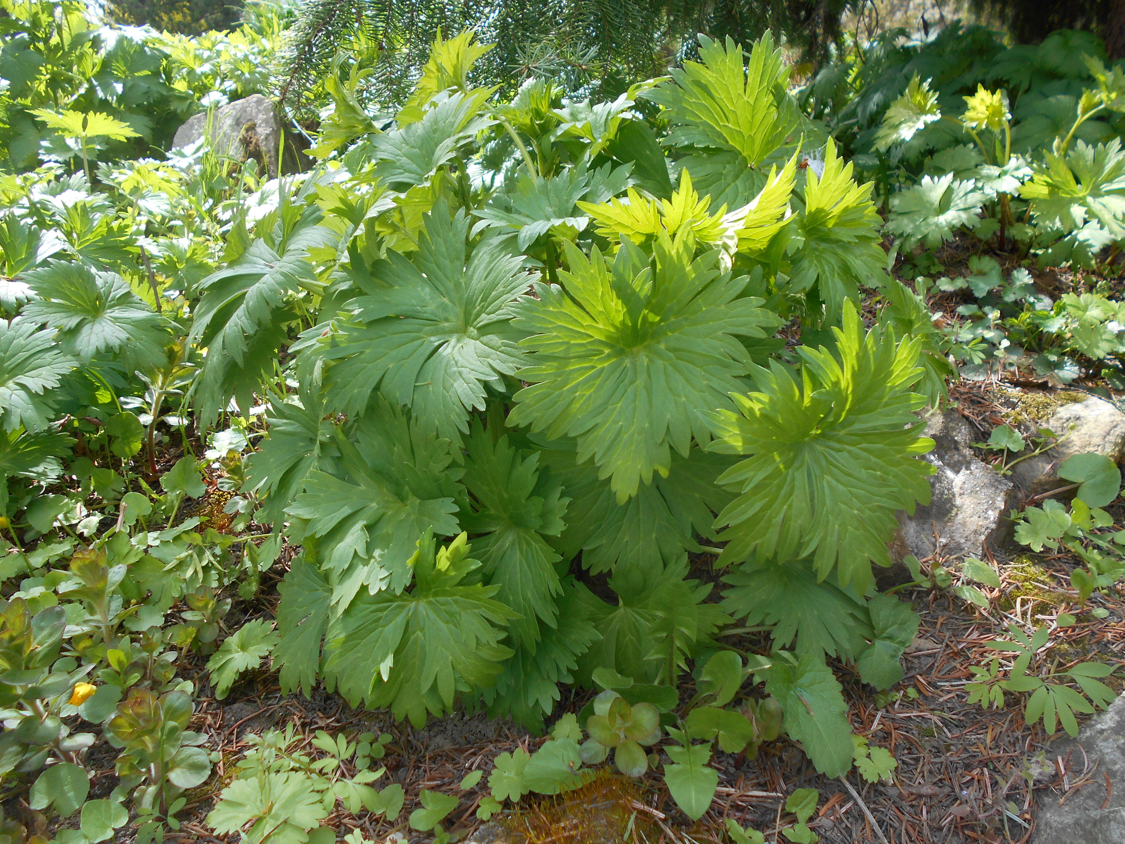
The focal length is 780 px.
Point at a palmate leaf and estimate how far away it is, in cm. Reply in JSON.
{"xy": [827, 456], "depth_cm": 55.5}
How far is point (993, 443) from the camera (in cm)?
78.8
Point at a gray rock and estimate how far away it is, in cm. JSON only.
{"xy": [956, 498], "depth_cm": 74.3}
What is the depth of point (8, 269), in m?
0.797
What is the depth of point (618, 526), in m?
0.602
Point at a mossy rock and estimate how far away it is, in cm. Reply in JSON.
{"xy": [1040, 405], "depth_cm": 83.9}
